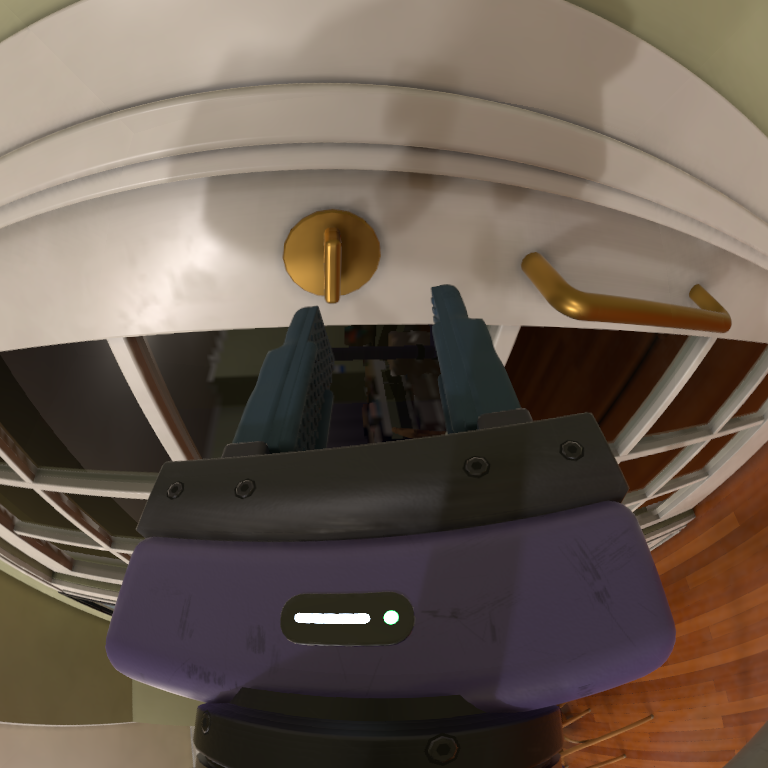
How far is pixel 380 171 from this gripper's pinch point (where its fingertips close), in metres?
0.078

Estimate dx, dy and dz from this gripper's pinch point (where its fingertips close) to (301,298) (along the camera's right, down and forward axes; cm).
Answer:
(-4.6, -2.4, 5.3)

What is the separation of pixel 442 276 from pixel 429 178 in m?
0.060

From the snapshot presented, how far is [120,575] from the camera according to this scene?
0.650 meters

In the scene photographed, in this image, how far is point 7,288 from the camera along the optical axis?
15.0 centimetres

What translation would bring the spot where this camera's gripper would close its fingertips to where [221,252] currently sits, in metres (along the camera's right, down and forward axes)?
(-0.085, -0.045, 0.024)

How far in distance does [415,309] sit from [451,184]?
0.080 m

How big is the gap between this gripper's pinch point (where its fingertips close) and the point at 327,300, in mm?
43

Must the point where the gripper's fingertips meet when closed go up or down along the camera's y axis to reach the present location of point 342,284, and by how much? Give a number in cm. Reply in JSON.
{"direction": "up", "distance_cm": 3.0}

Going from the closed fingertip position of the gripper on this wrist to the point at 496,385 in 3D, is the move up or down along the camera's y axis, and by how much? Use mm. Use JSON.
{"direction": "down", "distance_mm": 25}

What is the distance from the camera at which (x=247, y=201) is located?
0.519ft

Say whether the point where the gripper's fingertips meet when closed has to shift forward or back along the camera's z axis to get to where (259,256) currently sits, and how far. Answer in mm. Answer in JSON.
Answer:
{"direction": "forward", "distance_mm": 30}

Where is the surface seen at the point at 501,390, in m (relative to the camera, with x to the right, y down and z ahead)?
(0.029, 0.002, 0.088)

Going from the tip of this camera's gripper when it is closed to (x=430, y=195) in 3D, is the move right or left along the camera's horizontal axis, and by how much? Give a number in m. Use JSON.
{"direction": "right", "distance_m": 0.025}

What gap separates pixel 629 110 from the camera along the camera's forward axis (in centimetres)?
10.7

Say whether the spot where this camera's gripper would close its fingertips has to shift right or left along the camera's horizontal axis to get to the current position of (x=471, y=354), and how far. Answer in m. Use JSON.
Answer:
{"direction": "right", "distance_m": 0.026}

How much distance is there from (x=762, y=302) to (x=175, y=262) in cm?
54.5

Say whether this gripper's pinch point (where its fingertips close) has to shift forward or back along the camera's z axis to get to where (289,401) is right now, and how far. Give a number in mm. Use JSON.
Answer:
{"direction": "back", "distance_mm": 51}

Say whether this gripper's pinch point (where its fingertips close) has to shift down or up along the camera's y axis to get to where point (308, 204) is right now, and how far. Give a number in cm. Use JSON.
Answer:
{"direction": "up", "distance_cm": 6.4}

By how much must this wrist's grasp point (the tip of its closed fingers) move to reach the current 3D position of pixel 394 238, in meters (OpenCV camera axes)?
(0.007, -0.052, 0.034)
